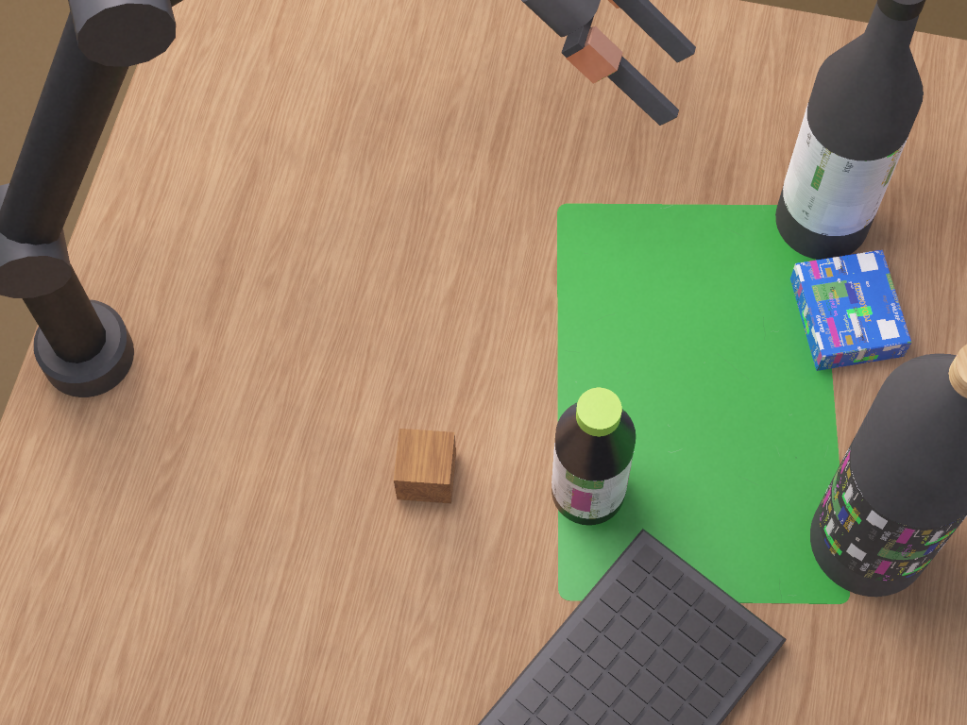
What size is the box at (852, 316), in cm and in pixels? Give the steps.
Physical size ≈ 8.7 cm
Edge pixels: (835, 257), (865, 362)
Size in pixels = √((865 - 835)² + (362 - 257)²) = 109 px
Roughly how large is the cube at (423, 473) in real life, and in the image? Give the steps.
Physical size ≈ 5.3 cm
Edge pixels: (422, 500), (427, 430)
Size in pixels = √((427 - 422)² + (500 - 430)²) = 70 px
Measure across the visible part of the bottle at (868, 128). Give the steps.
Physical size ≈ 7.4 cm
Edge pixels: (806, 108), (906, 141)
Size in pixels = √((906 - 806)² + (141 - 108)²) = 105 px
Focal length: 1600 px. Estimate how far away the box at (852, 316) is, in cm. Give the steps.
Depth = focal length × physical size / size in pixels = 1600 × 8.7 / 109 = 127.7 cm
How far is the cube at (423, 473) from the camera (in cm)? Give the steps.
Depth = focal length × physical size / size in pixels = 1600 × 5.3 / 70 = 121.1 cm
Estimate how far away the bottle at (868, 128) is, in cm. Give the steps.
Depth = focal length × physical size / size in pixels = 1600 × 7.4 / 105 = 112.8 cm
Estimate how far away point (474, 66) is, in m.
1.37
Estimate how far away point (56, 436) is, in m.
1.23
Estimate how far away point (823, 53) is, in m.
1.37
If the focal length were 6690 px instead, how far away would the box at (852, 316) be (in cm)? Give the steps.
Depth = focal length × physical size / size in pixels = 6690 × 8.7 / 109 = 534.0 cm
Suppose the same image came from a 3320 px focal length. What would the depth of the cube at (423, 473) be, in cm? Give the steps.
Depth = focal length × physical size / size in pixels = 3320 × 5.3 / 70 = 251.4 cm
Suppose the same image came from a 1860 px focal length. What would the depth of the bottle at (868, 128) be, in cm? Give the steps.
Depth = focal length × physical size / size in pixels = 1860 × 7.4 / 105 = 131.1 cm
